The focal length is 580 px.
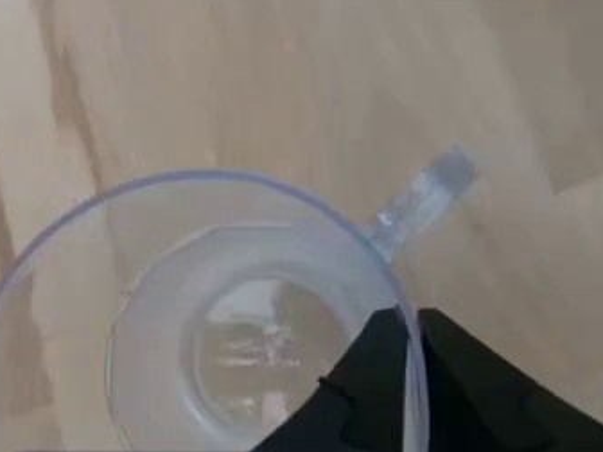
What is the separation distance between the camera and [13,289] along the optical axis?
232 mm

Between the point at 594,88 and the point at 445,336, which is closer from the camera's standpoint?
the point at 445,336

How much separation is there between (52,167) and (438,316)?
0.178m

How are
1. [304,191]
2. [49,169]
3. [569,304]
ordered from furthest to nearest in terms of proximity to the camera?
[49,169] → [304,191] → [569,304]

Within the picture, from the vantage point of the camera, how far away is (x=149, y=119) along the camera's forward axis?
8.30 inches

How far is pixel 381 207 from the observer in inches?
6.83

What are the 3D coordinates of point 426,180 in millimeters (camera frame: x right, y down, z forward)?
(37, -13, 169)

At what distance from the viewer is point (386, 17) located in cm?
17.7

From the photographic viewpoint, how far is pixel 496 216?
160 millimetres

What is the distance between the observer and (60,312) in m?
0.222

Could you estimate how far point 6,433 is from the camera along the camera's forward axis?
22.8 cm

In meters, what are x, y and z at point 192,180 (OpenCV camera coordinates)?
(-0.036, -0.015, 0.199)

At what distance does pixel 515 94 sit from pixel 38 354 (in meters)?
0.192

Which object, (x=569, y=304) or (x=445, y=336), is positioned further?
(x=569, y=304)

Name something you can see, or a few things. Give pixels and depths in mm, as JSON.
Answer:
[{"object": "small handle", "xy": [436, 189], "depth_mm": 167}]

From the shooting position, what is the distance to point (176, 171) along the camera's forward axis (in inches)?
8.02

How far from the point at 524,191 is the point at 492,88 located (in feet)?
0.102
